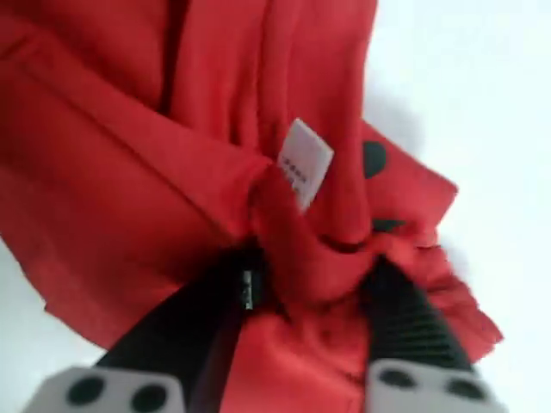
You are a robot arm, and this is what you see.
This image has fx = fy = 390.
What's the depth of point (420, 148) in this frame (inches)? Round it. 5
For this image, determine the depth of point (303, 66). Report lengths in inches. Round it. 4
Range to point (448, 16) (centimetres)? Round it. 10
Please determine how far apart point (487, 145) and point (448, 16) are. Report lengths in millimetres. 39
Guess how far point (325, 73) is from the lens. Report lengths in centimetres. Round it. 11
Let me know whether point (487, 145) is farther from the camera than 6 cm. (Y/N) Y
